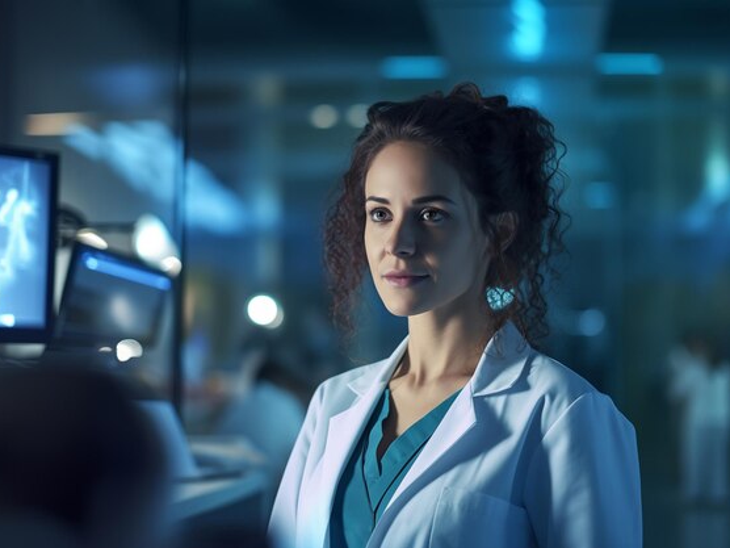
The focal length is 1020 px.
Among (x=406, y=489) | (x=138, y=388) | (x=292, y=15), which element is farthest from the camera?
(x=292, y=15)

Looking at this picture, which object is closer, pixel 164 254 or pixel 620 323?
pixel 164 254

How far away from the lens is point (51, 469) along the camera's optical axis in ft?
2.07

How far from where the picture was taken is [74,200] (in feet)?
13.5

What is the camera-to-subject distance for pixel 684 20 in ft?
29.7

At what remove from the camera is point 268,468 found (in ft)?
13.5

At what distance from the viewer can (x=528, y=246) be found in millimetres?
1891

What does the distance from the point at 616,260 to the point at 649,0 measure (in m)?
2.85

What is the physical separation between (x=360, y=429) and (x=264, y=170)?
10.7 m

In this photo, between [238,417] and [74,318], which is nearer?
[74,318]

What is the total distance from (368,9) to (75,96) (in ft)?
19.0

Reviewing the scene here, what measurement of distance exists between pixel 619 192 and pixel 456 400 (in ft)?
31.7

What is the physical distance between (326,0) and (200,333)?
475 cm

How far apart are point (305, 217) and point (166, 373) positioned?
826 centimetres

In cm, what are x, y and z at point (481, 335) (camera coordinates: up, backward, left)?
(-11, -185, -21)

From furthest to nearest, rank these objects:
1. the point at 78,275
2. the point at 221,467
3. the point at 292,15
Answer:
1. the point at 292,15
2. the point at 221,467
3. the point at 78,275

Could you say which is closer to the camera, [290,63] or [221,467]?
[221,467]

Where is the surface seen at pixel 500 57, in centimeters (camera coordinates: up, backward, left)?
(190, -894, -119)

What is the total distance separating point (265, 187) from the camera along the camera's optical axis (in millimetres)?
12491

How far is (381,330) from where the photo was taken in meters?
10.5

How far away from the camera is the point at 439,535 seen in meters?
1.59

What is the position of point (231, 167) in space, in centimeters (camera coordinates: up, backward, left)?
(130, -1257, 163)

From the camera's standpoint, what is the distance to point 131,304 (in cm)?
324
